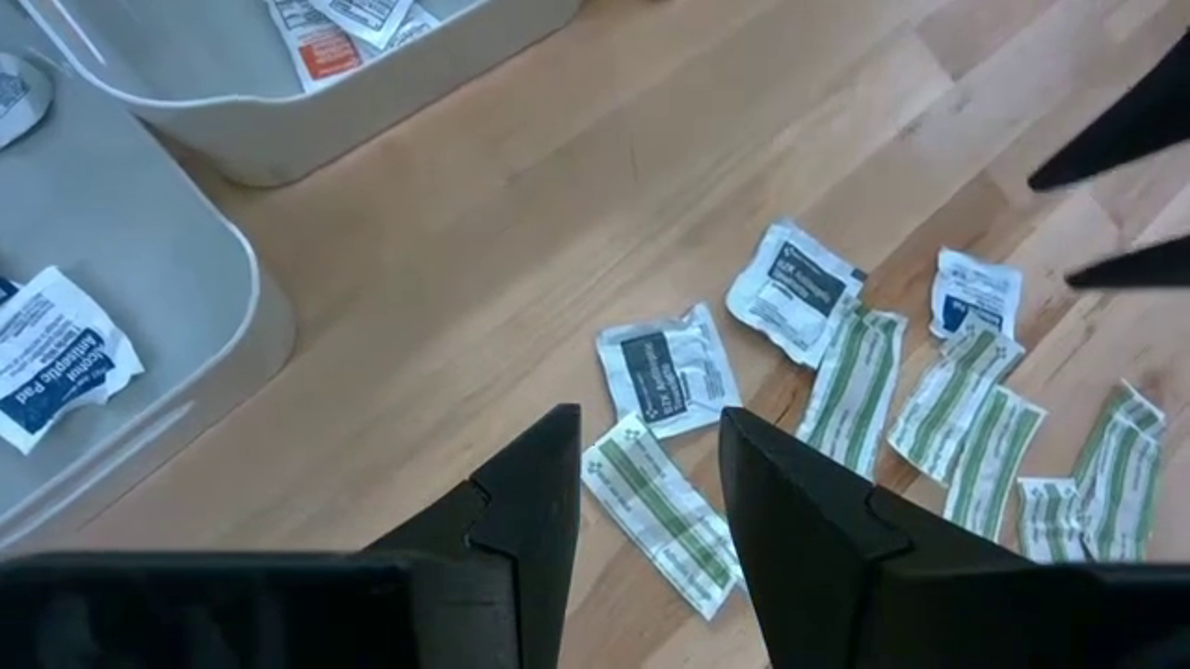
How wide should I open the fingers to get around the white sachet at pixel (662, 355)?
2 inches
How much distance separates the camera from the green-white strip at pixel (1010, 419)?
12 inches
